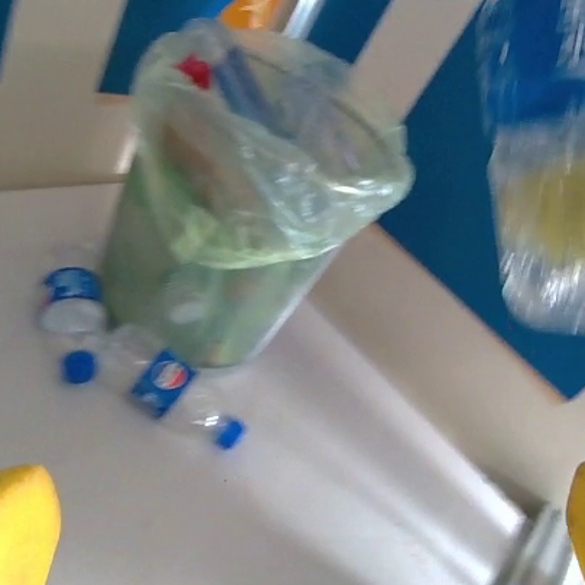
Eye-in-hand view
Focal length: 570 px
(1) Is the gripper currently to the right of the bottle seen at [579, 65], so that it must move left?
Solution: no
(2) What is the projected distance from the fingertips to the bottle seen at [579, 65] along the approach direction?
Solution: 13.0 centimetres
